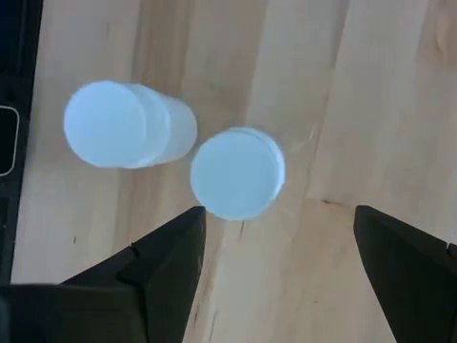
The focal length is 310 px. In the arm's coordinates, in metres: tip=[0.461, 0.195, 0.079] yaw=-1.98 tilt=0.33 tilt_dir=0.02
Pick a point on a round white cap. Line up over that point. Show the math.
Round white cap: pixel (237, 172)
Going straight down, the gripper lands at: (294, 190)
Offset right in the image ≈ -0.021 m
Offset up in the image ≈ 0.016 m
Image right, in the arm's axes = (cos(yaw), sin(yaw)) = (cos(-1.98), sin(-1.98)) = (-0.398, -0.917)
Image up, in the arm's axes = (-sin(yaw), cos(yaw)) = (0.917, -0.398)
Move = offset right × image right + offset up × image up = -0.021 × (-0.398, -0.917) + 0.016 × (0.917, -0.398) = (0.023, 0.013) m
Goal = tip + move = (0.461, 0.195) + (0.023, 0.013) = (0.484, 0.208) m
Length of the move = √(0.023² + 0.013²) = 0.026 m
Lined up before moving (within 0.02 m)? 0.026 ≥ 0.02, so no
